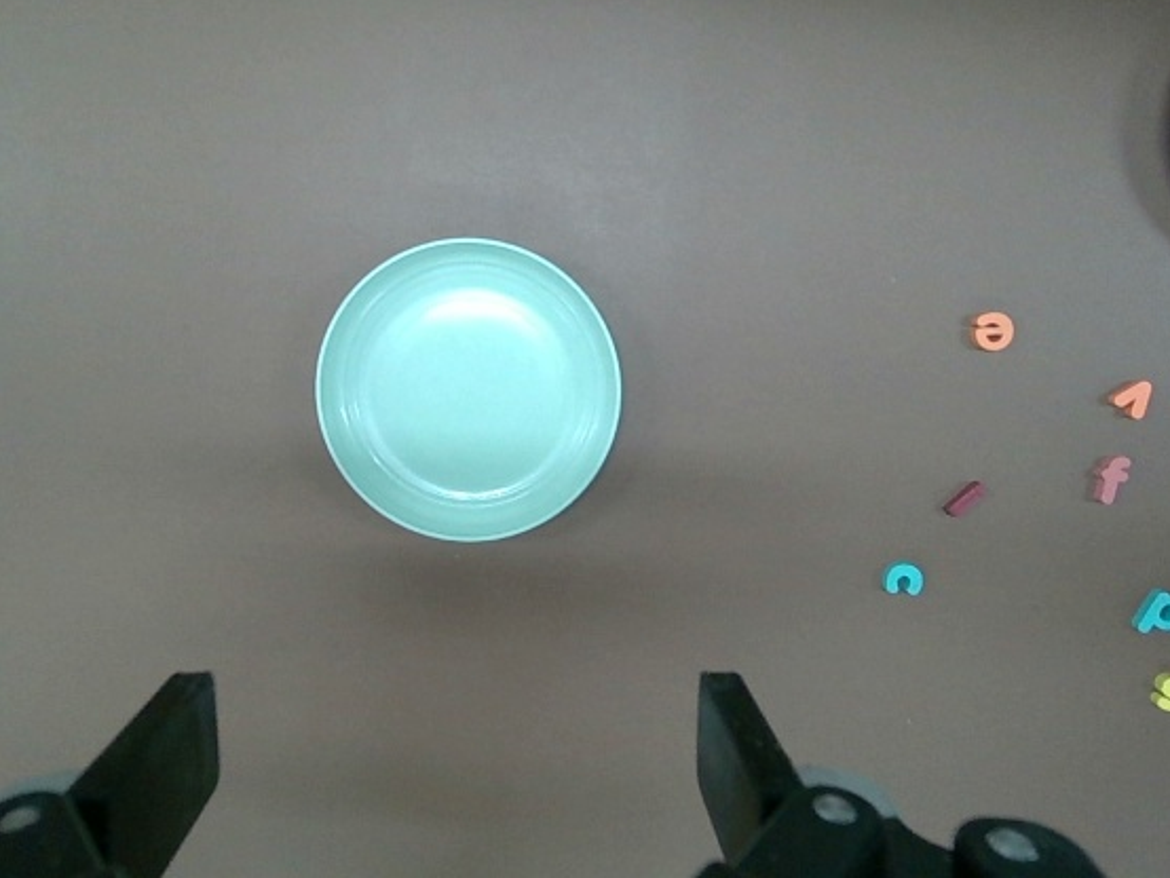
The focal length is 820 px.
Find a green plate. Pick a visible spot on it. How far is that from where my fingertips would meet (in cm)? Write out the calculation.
Where the fingertips would meet: at (459, 689), depth ≈ 16.4 cm
Green plate: at (467, 391), depth ≈ 54.7 cm
Forward = object depth - fingertip depth = 54.7 - 16.4 = 38.3 cm
Right of the fingertips ≈ -1.9 cm
Down from the fingertips ≈ -5.5 cm
Total distance = sqrt(forward^2 + right^2 + down^2) = sqrt(38.3^2 + (-1.9)^2 + (-5.5)^2) = 38.7 cm
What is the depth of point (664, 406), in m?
0.552
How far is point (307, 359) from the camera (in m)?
0.554
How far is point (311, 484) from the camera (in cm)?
56.2
